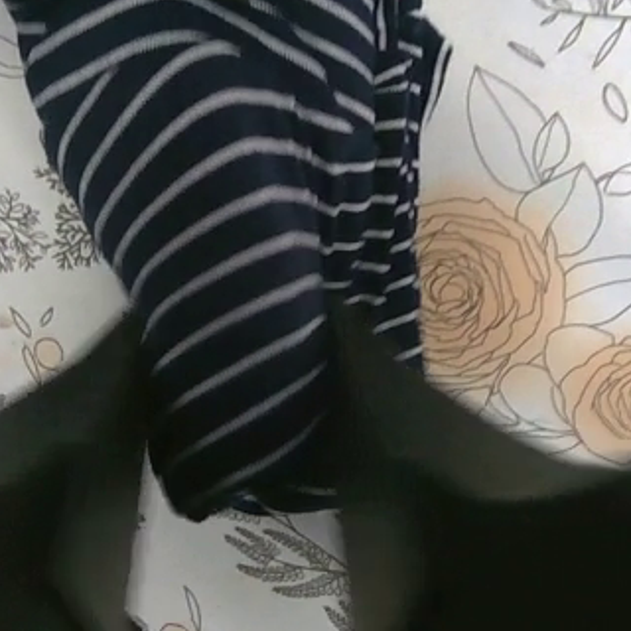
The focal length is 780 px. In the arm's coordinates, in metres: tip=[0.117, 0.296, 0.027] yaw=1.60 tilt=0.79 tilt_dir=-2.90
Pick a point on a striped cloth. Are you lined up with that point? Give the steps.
Striped cloth: pixel (233, 142)
Going straight down, the gripper lands at: (242, 319)
Offset right in the picture ≈ 0.006 m
Offset up in the picture ≈ 0.034 m
Picture right, in the arm's axes = (cos(yaw), sin(yaw)) = (cos(1.60), sin(1.60)) = (-0.029, 1.000)
Picture up, in the arm's axes = (-sin(yaw), cos(yaw)) = (-1.000, -0.029)
Move = offset right × picture right + offset up × picture up = 0.006 × (-0.029, 1.000) + 0.034 × (-1.000, -0.029) = (-0.034, 0.005) m
New position = tip + move = (0.117, 0.296) + (-0.034, 0.005) = (0.083, 0.301) m
Length of the move = √((-0.034)² + 0.005²) = 0.034 m
Lined up (within 0.02 m)? 0.034 ≥ 0.02, so no
